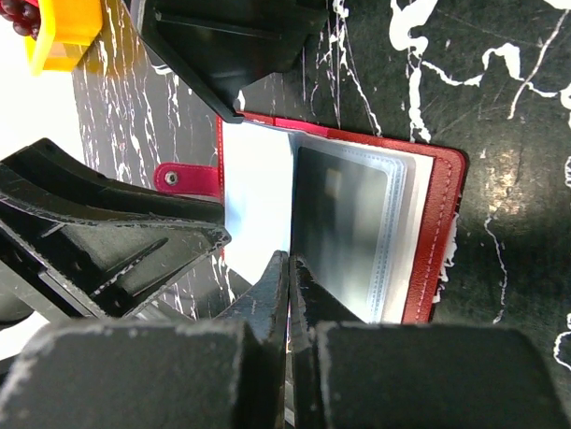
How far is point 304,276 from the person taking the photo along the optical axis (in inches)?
4.52

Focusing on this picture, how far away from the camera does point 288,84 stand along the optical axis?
0.184 meters

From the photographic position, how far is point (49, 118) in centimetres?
64.3

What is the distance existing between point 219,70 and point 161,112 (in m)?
0.197

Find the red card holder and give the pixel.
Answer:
(440,231)

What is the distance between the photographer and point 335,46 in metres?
0.156

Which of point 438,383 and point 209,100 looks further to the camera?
point 209,100

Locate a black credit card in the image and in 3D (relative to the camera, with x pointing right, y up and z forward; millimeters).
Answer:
(342,227), at (25, -6, 162)

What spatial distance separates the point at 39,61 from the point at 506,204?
586 millimetres

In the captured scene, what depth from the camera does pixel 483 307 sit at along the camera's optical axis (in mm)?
121

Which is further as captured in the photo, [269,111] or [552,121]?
[269,111]

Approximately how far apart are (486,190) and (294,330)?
0.080 meters

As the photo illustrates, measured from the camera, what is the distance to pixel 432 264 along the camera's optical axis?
5.18 inches

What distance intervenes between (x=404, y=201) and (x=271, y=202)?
2.95 inches

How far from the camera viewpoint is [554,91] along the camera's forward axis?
0.097 m

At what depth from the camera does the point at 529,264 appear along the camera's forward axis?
0.108m

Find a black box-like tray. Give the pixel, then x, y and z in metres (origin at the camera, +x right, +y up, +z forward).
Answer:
(235,35), at (-0.019, 0.068, 0.138)

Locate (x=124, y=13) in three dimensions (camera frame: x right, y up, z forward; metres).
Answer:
(-0.161, 0.202, 0.368)

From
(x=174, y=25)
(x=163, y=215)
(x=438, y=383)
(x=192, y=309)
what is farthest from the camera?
(x=192, y=309)

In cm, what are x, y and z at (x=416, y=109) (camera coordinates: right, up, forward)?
(4.7, 3.8, 13.1)
